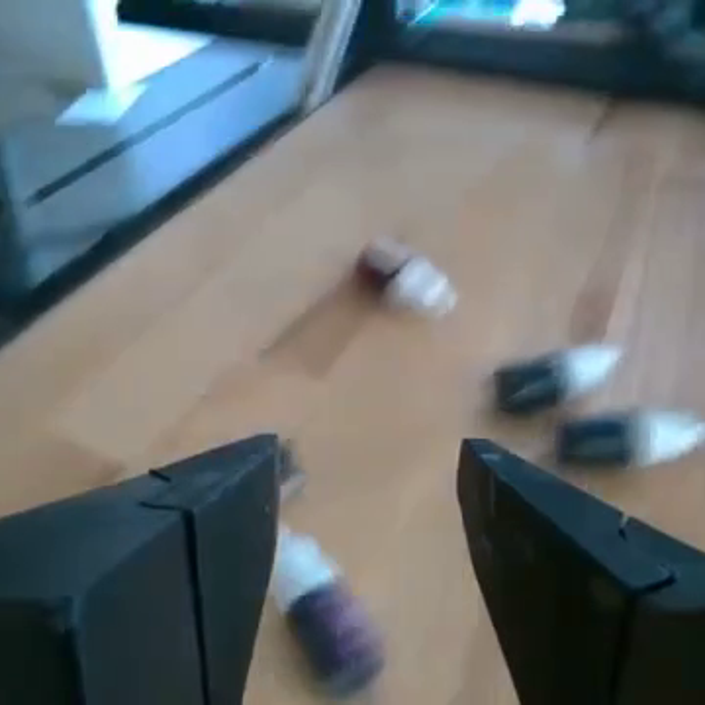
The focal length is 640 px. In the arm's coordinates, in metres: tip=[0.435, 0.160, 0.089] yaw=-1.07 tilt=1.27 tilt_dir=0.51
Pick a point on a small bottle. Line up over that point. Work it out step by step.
Small bottle: pixel (547, 380)
Spot straight below the gripper: (369, 684)
Gap right in the picture ≈ 0.070 m
Gap up in the picture ≈ 0.099 m
Picture right, in the arm's axes = (cos(yaw), sin(yaw)) = (cos(-1.07), sin(-1.07)) = (0.480, -0.877)
Picture up, in the arm's axes = (-sin(yaw), cos(yaw)) = (0.877, 0.480)
Move = gap right × picture right + gap up × picture up = 0.070 × (0.480, -0.877) + 0.099 × (0.877, 0.480) = (0.120, -0.014) m
New position = tip + move = (0.435, 0.160) + (0.120, -0.014) = (0.555, 0.146) m
Length of the move = √(0.120² + (-0.014)²) = 0.121 m
Lined up before moving (within 0.02 m)? 0.121 ≥ 0.02, so no
